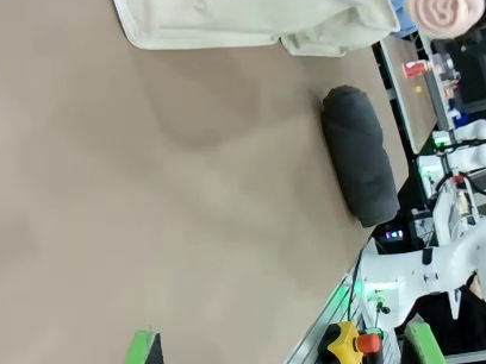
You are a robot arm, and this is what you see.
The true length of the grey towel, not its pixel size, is 212 millimetres.
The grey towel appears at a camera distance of 608 millimetres.
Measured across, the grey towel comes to 80 millimetres.
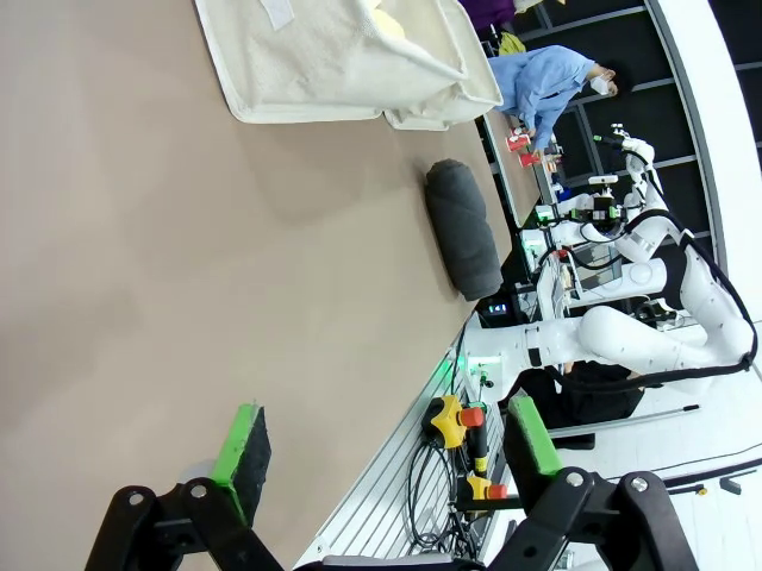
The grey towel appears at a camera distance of 608 millimetres.
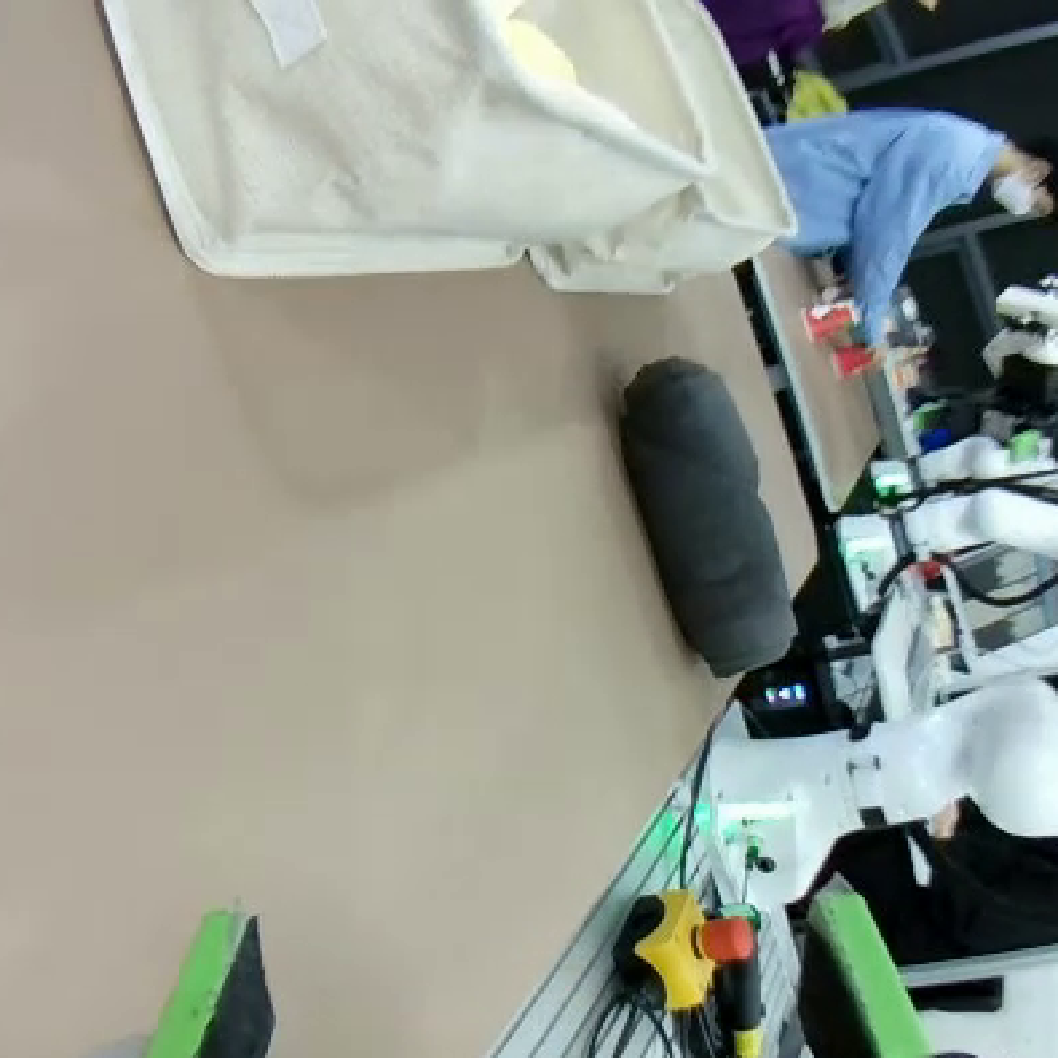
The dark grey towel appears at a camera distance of 608 millimetres.
